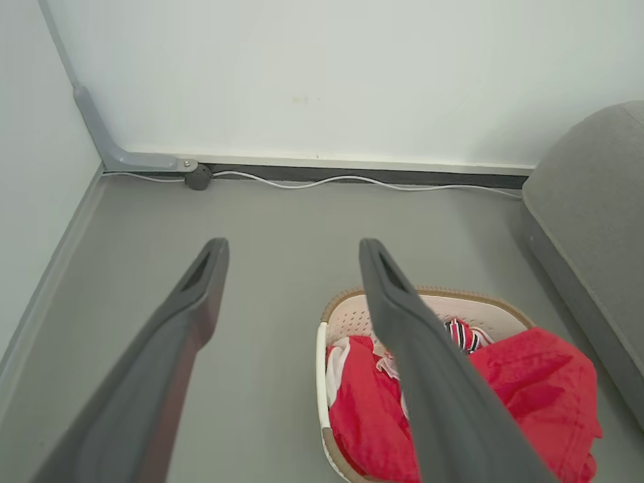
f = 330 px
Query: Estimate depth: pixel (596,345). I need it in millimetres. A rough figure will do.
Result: about 536 millimeters
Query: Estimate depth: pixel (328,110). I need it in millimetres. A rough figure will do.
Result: about 643 millimeters
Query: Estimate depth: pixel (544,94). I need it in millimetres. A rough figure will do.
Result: about 630 millimeters
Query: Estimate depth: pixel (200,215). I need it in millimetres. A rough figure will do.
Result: about 631 millimeters
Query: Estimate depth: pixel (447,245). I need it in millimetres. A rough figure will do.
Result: about 680 millimeters
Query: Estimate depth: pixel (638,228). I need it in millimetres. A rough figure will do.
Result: about 453 millimeters
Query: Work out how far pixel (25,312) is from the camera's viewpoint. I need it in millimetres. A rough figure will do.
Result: about 430 millimeters
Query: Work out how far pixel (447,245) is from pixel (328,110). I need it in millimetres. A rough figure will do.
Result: about 358 millimeters
